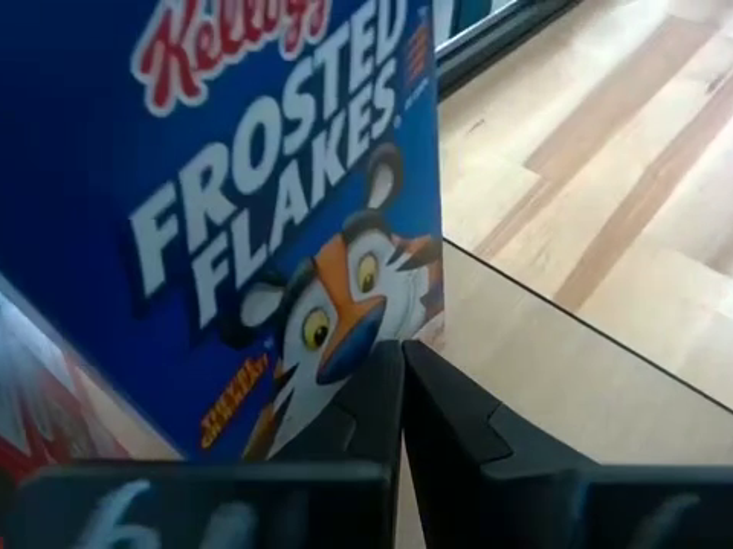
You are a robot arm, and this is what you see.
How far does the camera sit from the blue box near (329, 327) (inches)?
3.5 inches
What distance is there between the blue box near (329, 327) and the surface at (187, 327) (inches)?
1.2 inches
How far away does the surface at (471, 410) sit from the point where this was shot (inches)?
2.8 inches
